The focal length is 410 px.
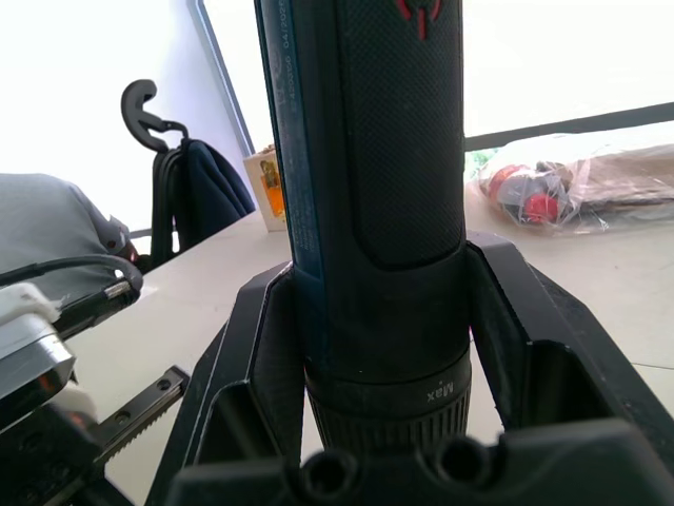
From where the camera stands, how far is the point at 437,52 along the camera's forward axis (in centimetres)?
6.4

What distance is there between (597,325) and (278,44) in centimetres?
6.6

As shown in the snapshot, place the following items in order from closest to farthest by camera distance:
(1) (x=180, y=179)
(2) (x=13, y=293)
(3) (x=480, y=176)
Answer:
(2) (x=13, y=293) → (3) (x=480, y=176) → (1) (x=180, y=179)

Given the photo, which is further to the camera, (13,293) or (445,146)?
(13,293)

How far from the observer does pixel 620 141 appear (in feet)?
1.532

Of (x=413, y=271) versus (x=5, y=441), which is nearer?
(x=413, y=271)

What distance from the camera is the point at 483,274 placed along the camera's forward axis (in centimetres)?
7.4

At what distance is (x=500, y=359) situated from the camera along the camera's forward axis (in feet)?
0.220

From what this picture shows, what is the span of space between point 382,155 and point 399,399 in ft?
0.154

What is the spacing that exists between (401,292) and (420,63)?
0.124 ft

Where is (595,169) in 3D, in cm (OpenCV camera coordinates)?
(27.9, -8.6, 44.5)

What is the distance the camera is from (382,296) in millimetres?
74

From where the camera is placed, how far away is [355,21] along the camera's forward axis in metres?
0.060

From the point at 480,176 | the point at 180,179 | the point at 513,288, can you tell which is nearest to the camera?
the point at 513,288

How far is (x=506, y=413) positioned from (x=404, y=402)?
0.021 meters

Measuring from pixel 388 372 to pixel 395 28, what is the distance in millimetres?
59

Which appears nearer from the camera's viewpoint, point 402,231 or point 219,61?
point 402,231

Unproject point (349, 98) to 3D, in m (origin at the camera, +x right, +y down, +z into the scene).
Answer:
(0.002, -0.023, 0.063)

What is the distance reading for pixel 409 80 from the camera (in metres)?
0.063

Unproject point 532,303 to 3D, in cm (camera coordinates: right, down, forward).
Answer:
(3.0, 0.8, 6.4)

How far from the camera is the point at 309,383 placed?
0.091 metres

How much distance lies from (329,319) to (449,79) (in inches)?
1.82

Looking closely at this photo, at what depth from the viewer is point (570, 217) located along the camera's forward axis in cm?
43.3
